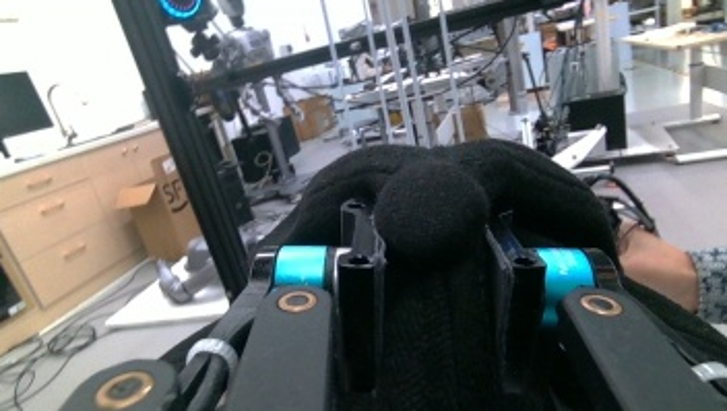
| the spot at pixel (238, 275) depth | 1.4 m. |
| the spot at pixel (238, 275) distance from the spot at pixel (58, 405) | 1.0 m. |
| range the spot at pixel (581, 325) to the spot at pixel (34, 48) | 3.8 m. |
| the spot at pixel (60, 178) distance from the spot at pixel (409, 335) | 3.1 m. |
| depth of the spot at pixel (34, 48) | 3.0 m. |
